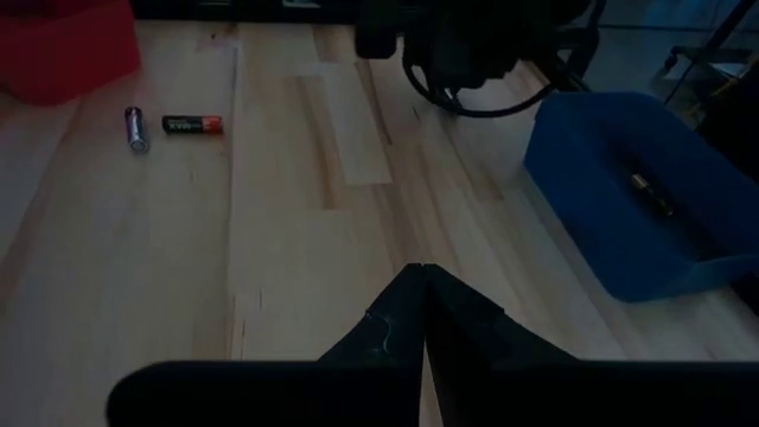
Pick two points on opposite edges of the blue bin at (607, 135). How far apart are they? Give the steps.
Real size ≈ 13.9 cm
Edge pixels: (573, 236), (710, 147)
Apparent size = √((710 − 573)² + (236 − 147)²) = 163 px
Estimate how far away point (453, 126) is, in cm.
40.7
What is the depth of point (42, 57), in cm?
32.3
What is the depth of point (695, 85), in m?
2.419
